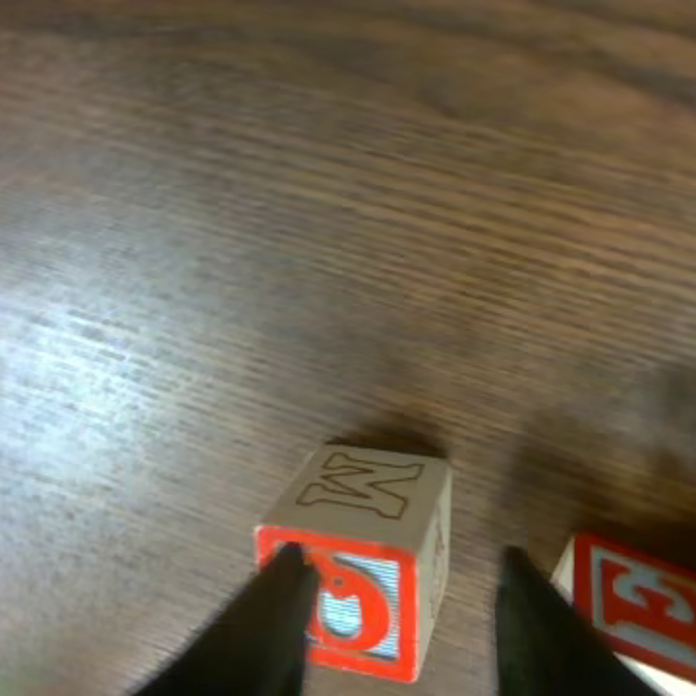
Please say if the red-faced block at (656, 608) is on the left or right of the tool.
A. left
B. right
B.
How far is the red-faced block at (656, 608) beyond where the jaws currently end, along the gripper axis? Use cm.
1.0cm
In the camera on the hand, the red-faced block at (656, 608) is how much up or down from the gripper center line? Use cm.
Down: 1.8cm
